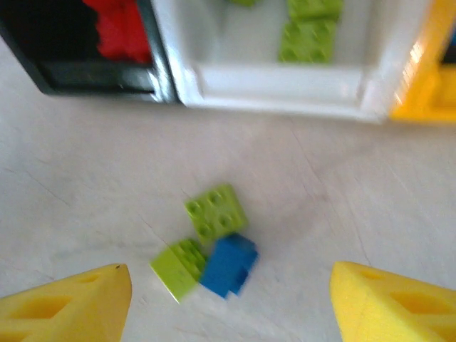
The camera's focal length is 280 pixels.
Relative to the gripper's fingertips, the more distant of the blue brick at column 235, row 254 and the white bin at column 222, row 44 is the white bin.
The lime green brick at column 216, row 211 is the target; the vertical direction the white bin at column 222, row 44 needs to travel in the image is down.
